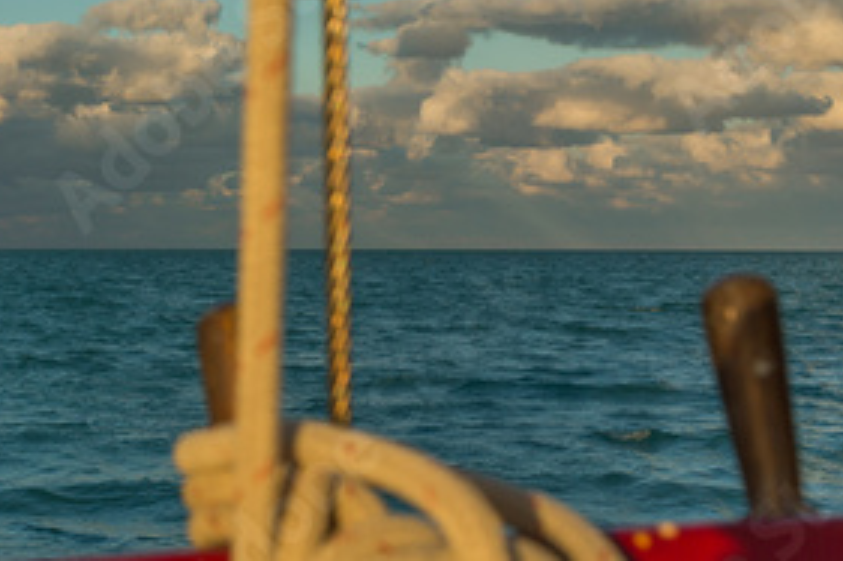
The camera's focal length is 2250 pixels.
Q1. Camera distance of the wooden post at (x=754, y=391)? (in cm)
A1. Approximately 157.1 cm.

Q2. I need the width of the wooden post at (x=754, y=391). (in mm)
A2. Approximately 47 mm.

